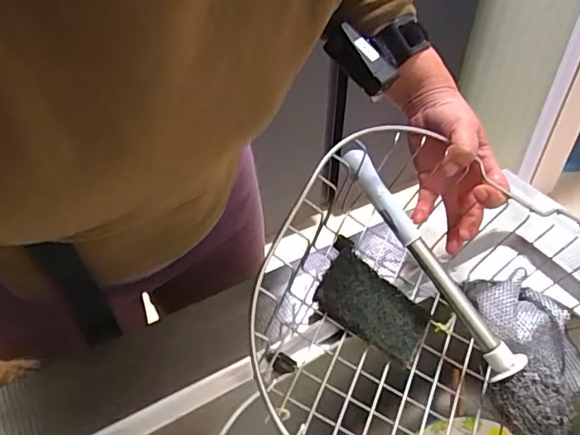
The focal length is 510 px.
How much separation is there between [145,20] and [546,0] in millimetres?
1581

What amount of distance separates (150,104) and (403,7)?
1.002 feet

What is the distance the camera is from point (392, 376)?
0.43 m

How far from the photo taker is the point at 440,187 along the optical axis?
478mm

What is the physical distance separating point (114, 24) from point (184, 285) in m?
0.57

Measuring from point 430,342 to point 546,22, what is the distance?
134.3 centimetres

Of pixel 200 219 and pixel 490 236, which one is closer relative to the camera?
pixel 200 219

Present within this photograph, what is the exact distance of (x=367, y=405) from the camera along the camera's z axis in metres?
0.41

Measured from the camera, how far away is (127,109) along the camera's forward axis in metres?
0.25

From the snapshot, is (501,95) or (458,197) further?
(501,95)

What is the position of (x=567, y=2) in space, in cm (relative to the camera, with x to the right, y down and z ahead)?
(77.1, -59.8, 137.6)

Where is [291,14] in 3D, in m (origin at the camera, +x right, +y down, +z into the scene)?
(0.001, -0.116, 0.295)

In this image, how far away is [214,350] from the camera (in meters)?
0.43

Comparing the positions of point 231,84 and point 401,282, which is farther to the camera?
point 401,282

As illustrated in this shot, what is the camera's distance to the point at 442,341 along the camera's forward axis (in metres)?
0.46

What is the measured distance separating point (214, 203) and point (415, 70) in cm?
22.6

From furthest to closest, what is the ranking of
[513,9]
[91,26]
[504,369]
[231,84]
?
[513,9], [504,369], [231,84], [91,26]

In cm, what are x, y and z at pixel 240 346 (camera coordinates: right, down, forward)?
(-4.0, 10.5, 42.2)

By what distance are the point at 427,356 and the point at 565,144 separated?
158.3 centimetres

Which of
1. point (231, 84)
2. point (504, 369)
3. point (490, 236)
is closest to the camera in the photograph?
point (231, 84)

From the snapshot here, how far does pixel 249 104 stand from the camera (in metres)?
0.33

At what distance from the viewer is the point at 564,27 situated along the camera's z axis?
138.4 cm

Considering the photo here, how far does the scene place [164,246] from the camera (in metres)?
0.46
